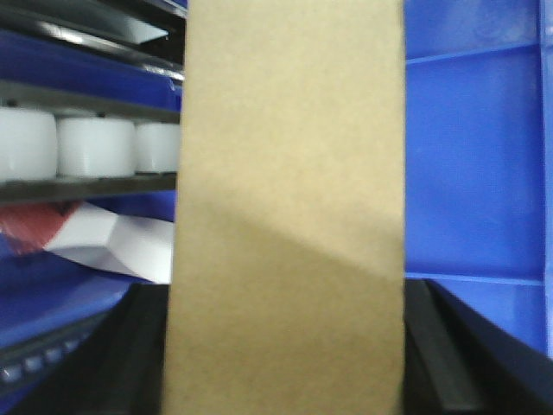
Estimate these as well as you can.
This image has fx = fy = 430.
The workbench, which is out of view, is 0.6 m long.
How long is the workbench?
The workbench is 0.6 m long.

How far into the scene is the spot at pixel (93, 119), counting from the camera? Reply in plain English.
Somewhere near 17.4 cm.

Find the depth of the spot at pixel (392, 259). Reply in plain English.
The spot at pixel (392, 259) sits about 8.4 cm away.

Between the spot at pixel (263, 84) and the blue bin wall near (475, 155), how much farther out is the latter? Reply in plain English.
16.7 cm.

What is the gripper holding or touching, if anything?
A plain brown cardboard-like object

Tell which is farther away: the spot at pixel (156, 174) or the box near (290, 189). Reply in plain English.
I think the spot at pixel (156, 174).

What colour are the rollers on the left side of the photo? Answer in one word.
White

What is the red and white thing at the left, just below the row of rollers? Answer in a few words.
Unclear; a shiny, angular red-and-white item

